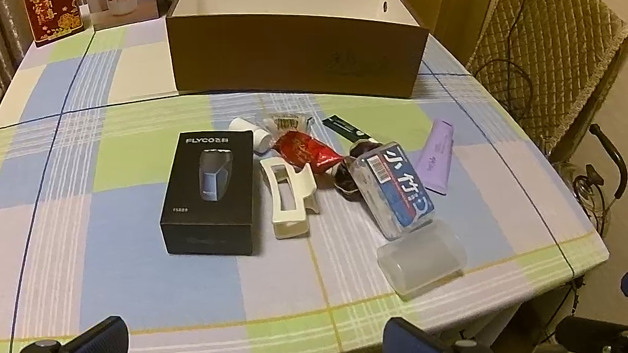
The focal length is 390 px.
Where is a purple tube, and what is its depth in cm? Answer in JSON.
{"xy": [436, 156], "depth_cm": 41.3}
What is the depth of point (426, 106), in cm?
50.3
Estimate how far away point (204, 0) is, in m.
0.62
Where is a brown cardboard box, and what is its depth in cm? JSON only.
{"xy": [244, 26], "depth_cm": 43.2}
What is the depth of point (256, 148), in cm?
42.7
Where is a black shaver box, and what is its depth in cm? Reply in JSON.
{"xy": [206, 212], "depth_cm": 33.0}
